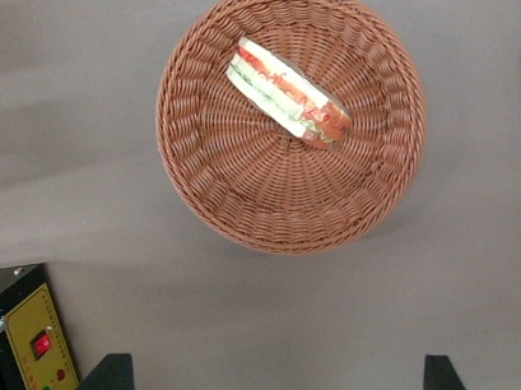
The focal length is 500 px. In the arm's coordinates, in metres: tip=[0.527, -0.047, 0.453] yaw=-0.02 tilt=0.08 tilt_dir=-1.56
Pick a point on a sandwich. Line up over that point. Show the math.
Sandwich: pixel (288, 91)
Spot straight below the gripper: (305, 159)
Error right in the picture ≈ -0.014 m
Error up in the picture ≈ 0.083 m
Picture right, in the arm's axes = (cos(yaw), sin(yaw)) = (cos(-0.02), sin(-0.02)) = (1.000, -0.020)
Picture up, in the arm's axes = (-sin(yaw), cos(yaw)) = (0.020, 1.000)
Move = error right × picture right + error up × picture up = -0.014 × (1.000, -0.020) + 0.083 × (0.020, 1.000) = (-0.012, 0.083) m
Target = tip + move = (0.527, -0.047) + (-0.012, 0.083) = (0.515, 0.036) m
Distance to move = √((-0.012)² + 0.083²) = 0.084 m
Lined up already (within 0.02 m)? 0.084 ≥ 0.02, so no
